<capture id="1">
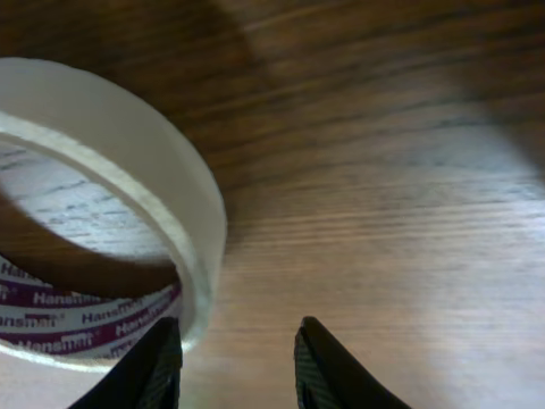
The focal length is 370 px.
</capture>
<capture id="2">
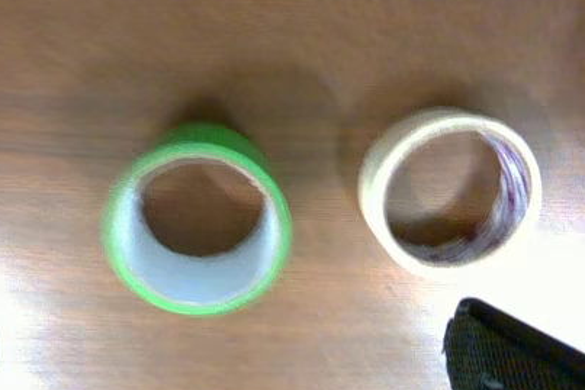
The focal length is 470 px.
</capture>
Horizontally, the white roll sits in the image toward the right.
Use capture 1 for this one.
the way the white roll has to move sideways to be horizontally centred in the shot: right.
